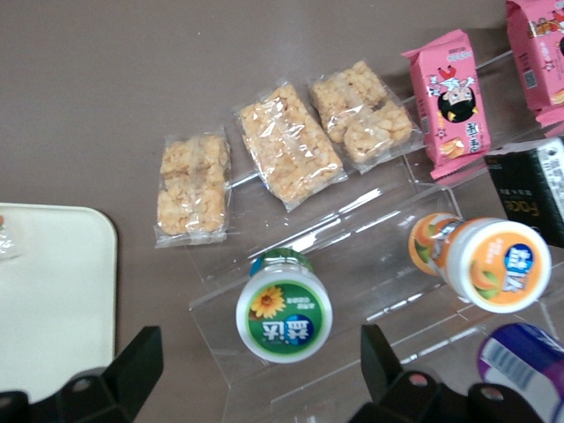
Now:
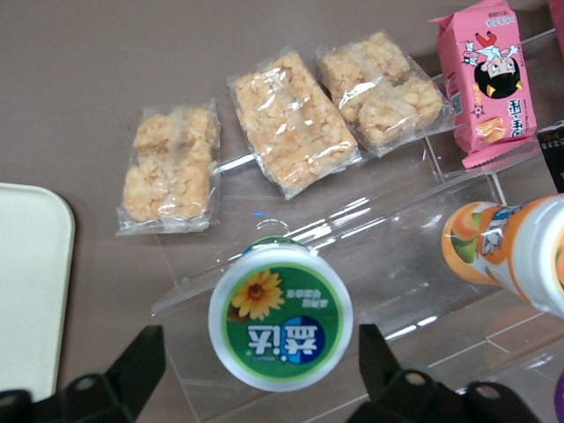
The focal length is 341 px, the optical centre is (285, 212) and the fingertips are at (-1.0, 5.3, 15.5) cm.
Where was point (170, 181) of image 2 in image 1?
[194, 203]
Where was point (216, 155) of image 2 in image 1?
[228, 176]
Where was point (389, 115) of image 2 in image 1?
[368, 140]
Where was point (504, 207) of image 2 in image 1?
[454, 220]
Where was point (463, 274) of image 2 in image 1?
[424, 270]
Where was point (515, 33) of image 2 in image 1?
[471, 65]
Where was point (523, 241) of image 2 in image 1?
[452, 254]
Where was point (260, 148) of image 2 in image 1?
[264, 169]
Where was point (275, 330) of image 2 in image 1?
[280, 324]
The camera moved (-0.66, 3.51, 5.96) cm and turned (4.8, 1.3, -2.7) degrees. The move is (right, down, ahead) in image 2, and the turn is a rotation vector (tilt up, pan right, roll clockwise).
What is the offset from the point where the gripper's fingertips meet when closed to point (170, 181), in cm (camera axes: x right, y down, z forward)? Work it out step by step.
Same point in image 1: (194, 203)
Lens distortion: small
Corrected for the turn = (194, 203) rotated by (-4.8, -1.3, 2.7) degrees = (185, 227)
Parallax in y = 227 - 181 = 46 px
Pixels from centre = 227 - 212 = 15 px
Depth = (focal length * move down - pixels from centre * move ahead) / parallax = (341 * 3.51 - 15 * 5.96) / 46 = (1196.91 - 89.4) / 46 = 1107.51 / 46 = 24.1 cm
Right of the camera = (x - centre x) * depth / focal length = (170 - 285) * 24.1 / 341 = -8.1 cm
Down from the camera = (y - centre y) * depth / focal length = (181 - 212) * 24.1 / 341 = -2.2 cm
From the fingertips = (right, down, depth) - fingertips = (-8.1, -2.2, 24.1) - (-1.0, 5.3, 15.5) = (-7.1, -7.5, 8.6) cm
Between the fingers? no
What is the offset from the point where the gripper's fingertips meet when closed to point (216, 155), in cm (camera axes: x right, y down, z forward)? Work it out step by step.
Same point in image 1: (228, 176)
Lens distortion: small
Corrected for the turn = (228, 176) rotated by (-4.8, -1.3, 2.7) degrees = (221, 202)
Parallax in y = 202 - 155 = 47 px
Pixels from centre = 202 - 212 = -10 px
Depth = (focal length * move down - pixels from centre * move ahead) / parallax = (341 * 3.51 - (-10) * 5.96) / 47 = (1196.91 - (-59.6)) / 47 = 1256.51 / 47 = 26.7 cm
Right of the camera = (x - centre x) * depth / focal length = (216 - 285) * 26.7 / 341 = -5.4 cm
Down from the camera = (y - centre y) * depth / focal length = (155 - 212) * 26.7 / 341 = -4.5 cm
From the fingertips = (right, down, depth) - fingertips = (-5.4, -4.5, 26.7) - (-1.0, 5.3, 15.5) = (-4.4, -9.8, 11.2) cm
Between the fingers? no
